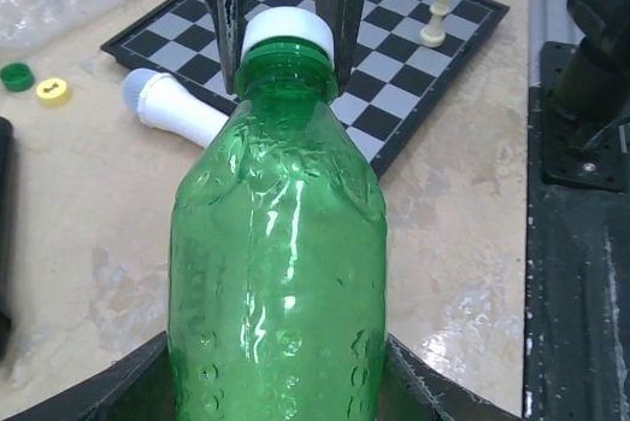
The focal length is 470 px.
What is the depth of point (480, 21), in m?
0.508
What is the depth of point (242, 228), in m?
0.108
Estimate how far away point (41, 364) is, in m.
0.327
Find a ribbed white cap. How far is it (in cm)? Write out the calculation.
Pixel: (275, 22)
Edges: (246, 30), (333, 36)
Size in pixels = sqrt((333 - 246)**2 + (36 - 30)**2) = 87 px
Physical size ~ 2.7 cm
Distance = focal length * physical size / size in pixels = 470 * 2.7 / 87 = 14.6 cm
